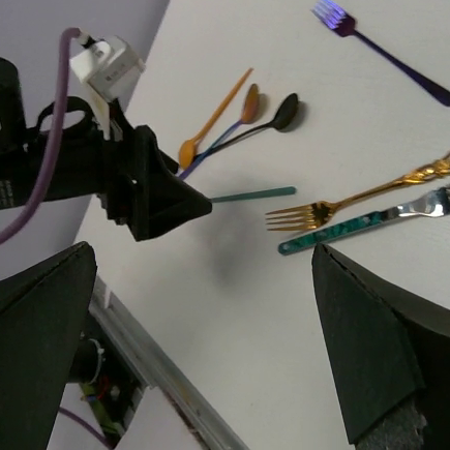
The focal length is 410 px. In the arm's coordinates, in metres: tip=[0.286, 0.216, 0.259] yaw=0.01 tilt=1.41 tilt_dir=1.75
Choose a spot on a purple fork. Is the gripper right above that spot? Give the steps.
Purple fork: pixel (336, 20)
Spot straight below the gripper: (443, 329)
Gap right in the picture: about -0.033 m
Gap up in the picture: about 0.344 m
Picture right, in the arm's axes = (cos(yaw), sin(yaw)) = (cos(0.01), sin(0.01)) = (1.000, 0.010)
Picture up, in the arm's axes = (-sin(yaw), cos(yaw)) = (-0.010, 1.000)
Move = gap right * picture right + gap up * picture up = -0.033 * (1.000, 0.010) + 0.344 * (-0.010, 1.000) = (-0.036, 0.344) m
Target = tip + move = (0.286, 0.216) + (-0.036, 0.344) = (0.250, 0.560) m
Distance to move = sqrt((-0.036)^2 + 0.344^2) = 0.346 m
Lined up (within 0.02 m)? 0.346 >= 0.02, so no
